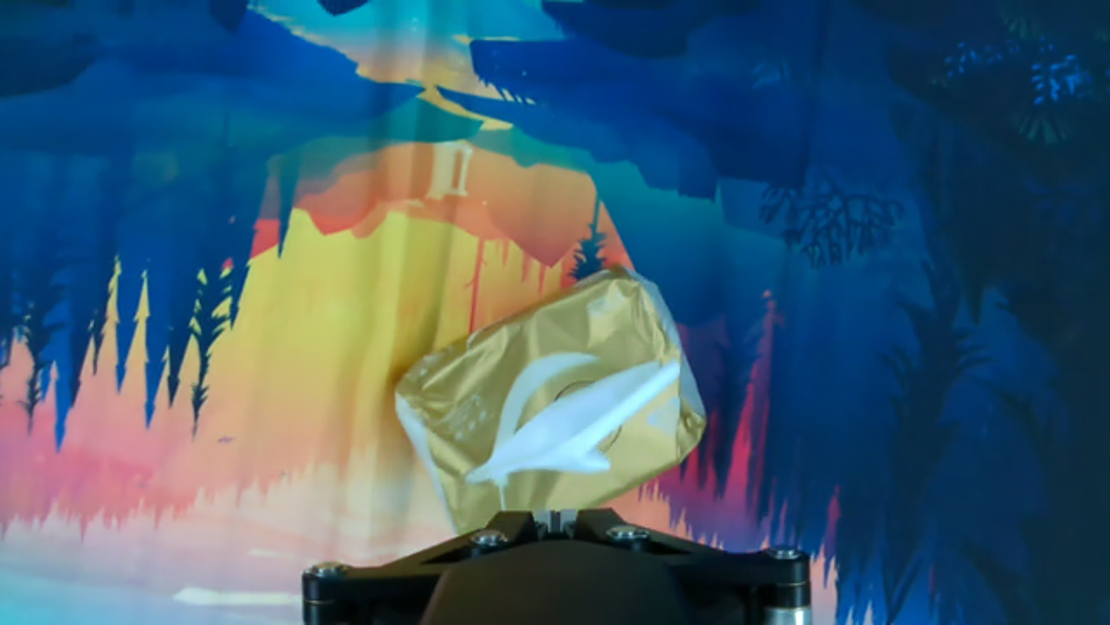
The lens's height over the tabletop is 16.0 in.
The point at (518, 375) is 1.9 in above the tabletop.
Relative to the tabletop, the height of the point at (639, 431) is 2.0 in.
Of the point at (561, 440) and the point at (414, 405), the point at (561, 440) is higher.
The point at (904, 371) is 0.0 in above the tabletop.
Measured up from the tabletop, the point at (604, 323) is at 1.8 in.
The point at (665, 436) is 1.8 in above the tabletop.
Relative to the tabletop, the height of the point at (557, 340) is 1.9 in.
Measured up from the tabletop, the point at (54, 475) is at 0.0 in.
